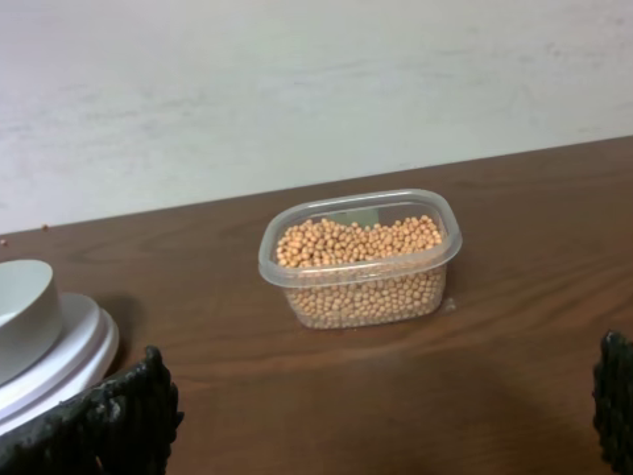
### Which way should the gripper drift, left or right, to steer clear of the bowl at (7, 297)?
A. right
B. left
A. right

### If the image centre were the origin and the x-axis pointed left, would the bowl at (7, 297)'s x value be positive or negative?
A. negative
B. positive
B. positive

